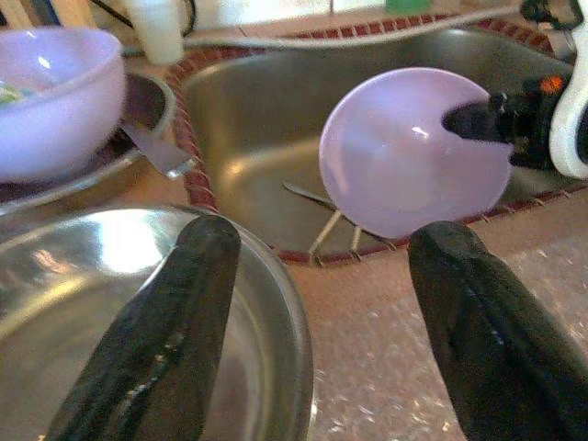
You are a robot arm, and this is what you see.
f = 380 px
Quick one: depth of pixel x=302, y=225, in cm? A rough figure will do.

43 cm

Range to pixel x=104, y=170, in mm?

193 mm

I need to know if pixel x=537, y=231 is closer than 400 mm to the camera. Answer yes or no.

yes

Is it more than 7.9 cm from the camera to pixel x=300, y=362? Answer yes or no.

yes

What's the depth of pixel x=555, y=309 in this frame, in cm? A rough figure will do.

16 cm

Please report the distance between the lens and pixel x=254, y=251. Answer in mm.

149 mm

